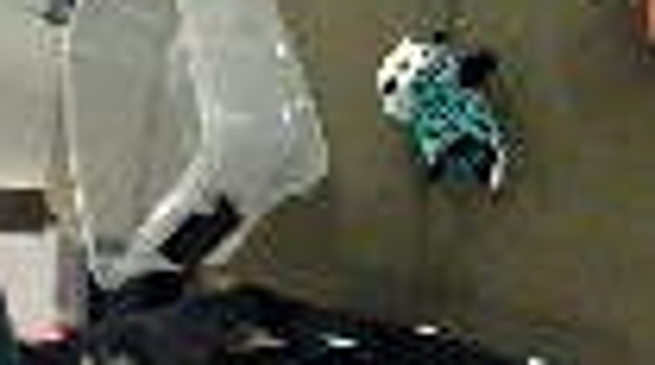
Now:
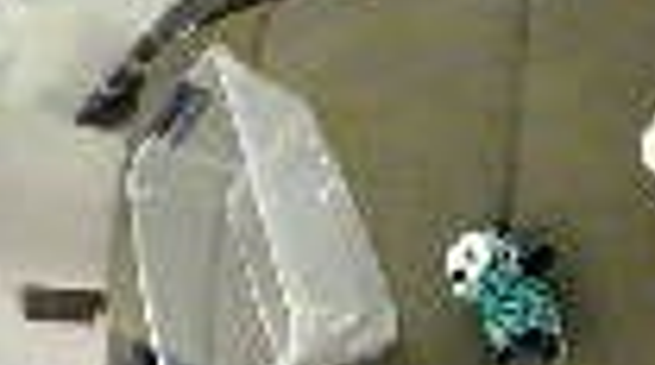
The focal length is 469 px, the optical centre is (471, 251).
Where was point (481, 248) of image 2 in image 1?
[416, 57]
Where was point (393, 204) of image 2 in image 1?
[333, 44]
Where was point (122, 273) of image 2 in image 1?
[59, 157]
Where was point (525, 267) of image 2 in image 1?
[462, 77]
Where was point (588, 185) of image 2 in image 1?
[536, 8]
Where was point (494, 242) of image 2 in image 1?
[430, 51]
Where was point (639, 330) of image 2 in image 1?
[585, 149]
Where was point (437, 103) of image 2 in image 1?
out of view
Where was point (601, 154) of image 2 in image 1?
out of view
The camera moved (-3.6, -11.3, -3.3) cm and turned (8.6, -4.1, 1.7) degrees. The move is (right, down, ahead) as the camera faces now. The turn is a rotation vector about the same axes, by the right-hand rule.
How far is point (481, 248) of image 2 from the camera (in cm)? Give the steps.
Match in image 1: (416, 57)
Lens distortion: too large to triangulate
Depth ≈ 47.2 cm
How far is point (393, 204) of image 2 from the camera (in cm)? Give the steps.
Match in image 1: (333, 44)
Lens distortion: too large to triangulate
Depth ≈ 61.1 cm
